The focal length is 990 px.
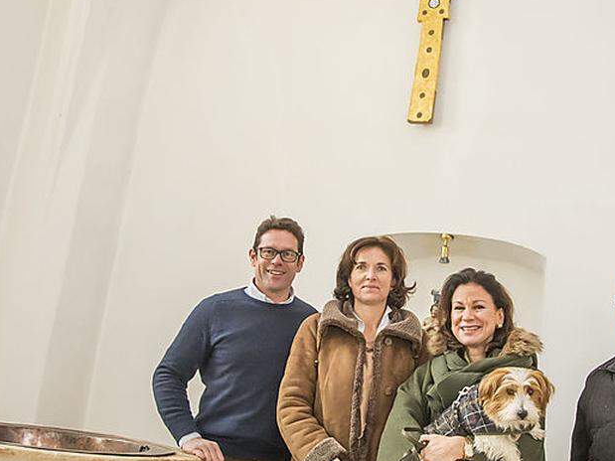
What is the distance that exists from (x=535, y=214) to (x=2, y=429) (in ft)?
7.94

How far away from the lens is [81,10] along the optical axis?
17.4 feet

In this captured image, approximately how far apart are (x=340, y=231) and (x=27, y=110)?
1.79m

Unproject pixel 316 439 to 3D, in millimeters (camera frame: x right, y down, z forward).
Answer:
(31, 679, 3266)

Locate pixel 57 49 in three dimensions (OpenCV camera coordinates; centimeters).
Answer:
(-131, -96, 537)

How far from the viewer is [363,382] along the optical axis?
11.0ft

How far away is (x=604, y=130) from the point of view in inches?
175

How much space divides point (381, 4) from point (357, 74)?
0.41 m

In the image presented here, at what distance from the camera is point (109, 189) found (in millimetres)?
5423

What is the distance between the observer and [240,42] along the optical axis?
550cm

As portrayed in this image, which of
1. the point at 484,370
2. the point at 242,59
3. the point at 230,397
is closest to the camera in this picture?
the point at 484,370

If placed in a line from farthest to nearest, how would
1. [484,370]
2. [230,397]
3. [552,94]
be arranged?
[552,94] → [230,397] → [484,370]

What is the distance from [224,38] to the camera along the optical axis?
555 centimetres

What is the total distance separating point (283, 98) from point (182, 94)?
0.63m

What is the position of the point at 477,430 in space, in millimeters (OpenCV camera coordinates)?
(492, 581, 2867)

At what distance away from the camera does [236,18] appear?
556cm

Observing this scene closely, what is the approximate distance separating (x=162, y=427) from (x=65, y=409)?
514 millimetres

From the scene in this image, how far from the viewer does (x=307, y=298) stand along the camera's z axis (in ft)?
16.0

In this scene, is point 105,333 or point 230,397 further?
point 105,333

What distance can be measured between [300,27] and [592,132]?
68.5 inches

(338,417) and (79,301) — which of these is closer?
(338,417)

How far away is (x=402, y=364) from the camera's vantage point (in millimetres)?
3365

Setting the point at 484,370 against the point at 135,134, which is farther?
the point at 135,134
